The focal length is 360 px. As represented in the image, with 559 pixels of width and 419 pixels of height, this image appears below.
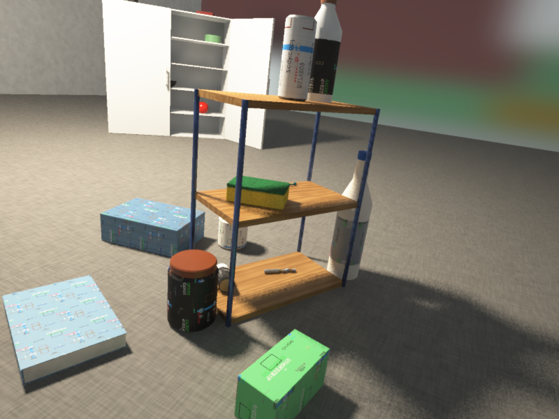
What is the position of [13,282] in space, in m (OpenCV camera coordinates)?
(-0.521, 0.143, 0.715)

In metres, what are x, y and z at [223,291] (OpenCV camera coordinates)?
(-0.114, 0.167, 0.740)

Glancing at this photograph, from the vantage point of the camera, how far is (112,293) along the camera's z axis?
2.350 feet

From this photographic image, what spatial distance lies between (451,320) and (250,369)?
0.484 metres

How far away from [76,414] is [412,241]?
0.970 meters

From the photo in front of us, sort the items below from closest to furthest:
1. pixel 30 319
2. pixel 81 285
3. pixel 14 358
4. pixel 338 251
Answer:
pixel 14 358 → pixel 30 319 → pixel 81 285 → pixel 338 251

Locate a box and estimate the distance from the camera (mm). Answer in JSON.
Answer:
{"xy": [282, 379], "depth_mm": 470}

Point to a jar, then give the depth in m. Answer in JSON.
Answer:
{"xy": [192, 290], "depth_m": 0.602}

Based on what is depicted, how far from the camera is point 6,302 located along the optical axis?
2.021ft

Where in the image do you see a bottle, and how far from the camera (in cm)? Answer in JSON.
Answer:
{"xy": [347, 224], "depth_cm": 82.4}

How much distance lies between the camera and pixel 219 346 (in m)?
0.613

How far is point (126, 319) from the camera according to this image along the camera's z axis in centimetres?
65.0

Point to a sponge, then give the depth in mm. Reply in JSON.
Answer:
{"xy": [260, 192], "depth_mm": 667}

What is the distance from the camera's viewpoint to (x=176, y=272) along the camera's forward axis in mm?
600

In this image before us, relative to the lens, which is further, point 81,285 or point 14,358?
point 81,285

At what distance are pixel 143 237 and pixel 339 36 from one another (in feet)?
2.041

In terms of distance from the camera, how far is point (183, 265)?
60.6 cm

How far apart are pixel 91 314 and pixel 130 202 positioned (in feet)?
1.405

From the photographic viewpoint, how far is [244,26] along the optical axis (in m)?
2.181

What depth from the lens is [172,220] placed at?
903 millimetres

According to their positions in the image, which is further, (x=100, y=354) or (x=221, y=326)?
(x=221, y=326)
